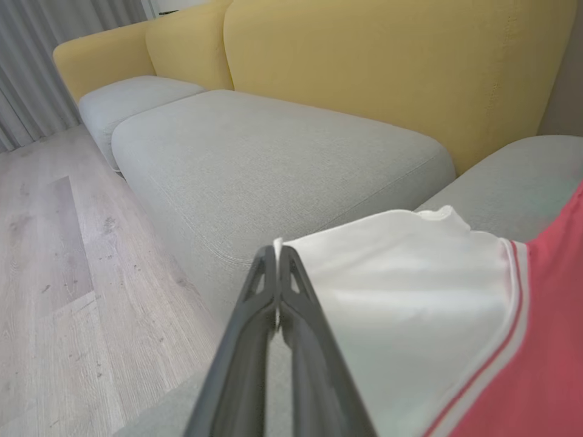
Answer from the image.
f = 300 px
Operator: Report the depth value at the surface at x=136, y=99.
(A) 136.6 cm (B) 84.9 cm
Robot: (A) 136.6 cm
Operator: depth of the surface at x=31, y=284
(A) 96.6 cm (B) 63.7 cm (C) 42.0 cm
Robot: (A) 96.6 cm
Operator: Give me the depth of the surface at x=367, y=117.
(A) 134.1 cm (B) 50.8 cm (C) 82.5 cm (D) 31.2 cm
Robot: (C) 82.5 cm
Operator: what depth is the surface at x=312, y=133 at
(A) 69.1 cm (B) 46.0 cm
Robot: (A) 69.1 cm
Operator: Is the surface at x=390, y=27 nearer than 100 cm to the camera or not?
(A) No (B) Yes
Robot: (B) Yes
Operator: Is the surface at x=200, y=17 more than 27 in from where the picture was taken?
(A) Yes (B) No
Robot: (A) Yes
